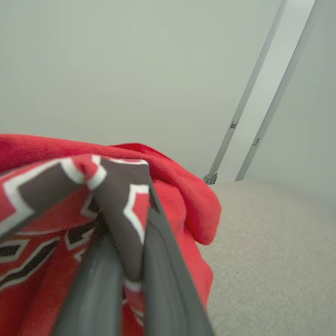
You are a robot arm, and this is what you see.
The camera sees pixel (265, 57) at a depth of forty-two inches.
The camera sees pixel (257, 33) at a depth of thirty-nine inches.
The camera sees pixel (247, 154) at a depth of forty-seven inches.
The camera sees pixel (265, 212) at a depth of twenty-one inches.
